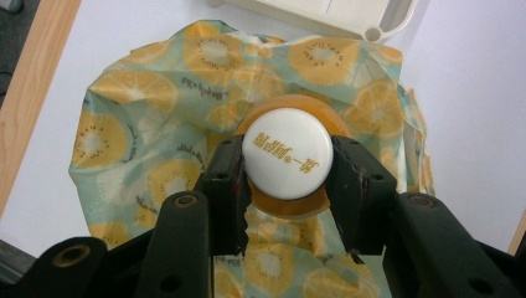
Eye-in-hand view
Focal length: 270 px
Does hugging the right side of the frame give more or less clearance from the citrus-print cloth seen at (170, 98) than hugging the left side?
=> more
Turning the camera which way, right or left, would succeed in moving the citrus-print cloth seen at (170, 98) toward the centre of the frame?
=> left
